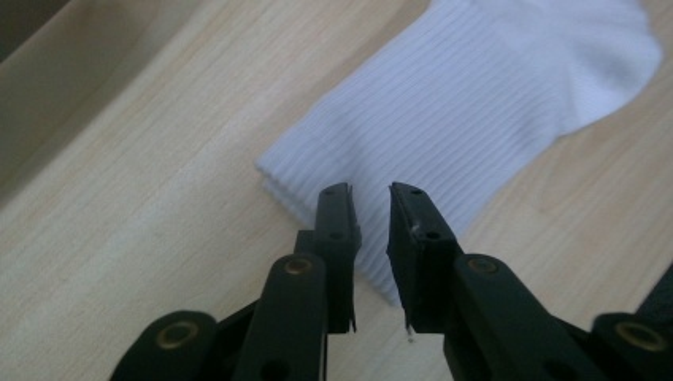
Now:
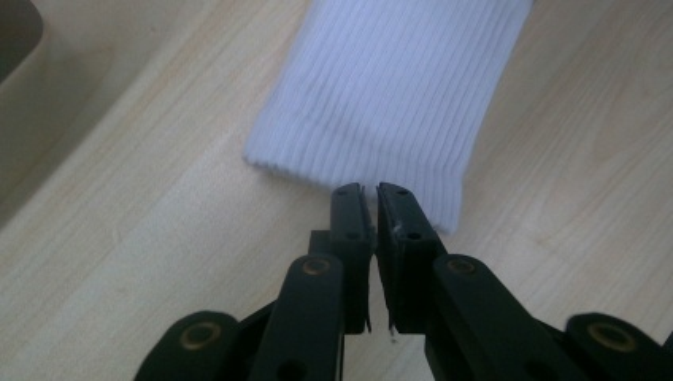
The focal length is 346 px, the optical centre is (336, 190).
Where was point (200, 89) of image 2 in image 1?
[243, 46]
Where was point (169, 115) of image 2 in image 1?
[211, 68]
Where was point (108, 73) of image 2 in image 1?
[153, 22]
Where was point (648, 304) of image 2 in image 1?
[629, 271]
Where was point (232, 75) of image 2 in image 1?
[274, 34]
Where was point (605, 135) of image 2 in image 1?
[605, 119]
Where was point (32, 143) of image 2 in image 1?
[75, 86]
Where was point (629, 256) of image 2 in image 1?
[617, 228]
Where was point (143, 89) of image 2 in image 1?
[187, 41]
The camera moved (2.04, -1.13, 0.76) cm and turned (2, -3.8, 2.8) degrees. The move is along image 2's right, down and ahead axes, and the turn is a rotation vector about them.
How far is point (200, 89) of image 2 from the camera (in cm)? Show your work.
In image 1: (243, 46)
Lens distortion: small
Without the rotation = (243, 46) rotated by (-2, 3.8, -2.8) degrees = (262, 66)
Shift in x = 262 - 200 = 62 px
Pixels from centre = 262 - 336 = -74 px
Depth = (focal length × move right - pixels from centre × move ahead) / shift = (346 × 2.04 - (-74) × 0.76) / 62 = (705.84 - (-56.24)) / 62 = 762.08 / 62 = 12.3 cm
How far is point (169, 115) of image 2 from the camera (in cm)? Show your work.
In image 1: (211, 68)
Lens distortion: small
Without the rotation = (211, 68) rotated by (-2, 3.8, -2.8) degrees = (232, 89)
Shift in x = 232 - 169 = 63 px
Pixels from centre = 232 - 336 = -104 px
Depth = (focal length × move right - pixels from centre × move ahead) / shift = (346 × 2.04 - (-104) × 0.76) / 63 = (705.84 - (-79.04)) / 63 = 784.88 / 63 = 12.5 cm
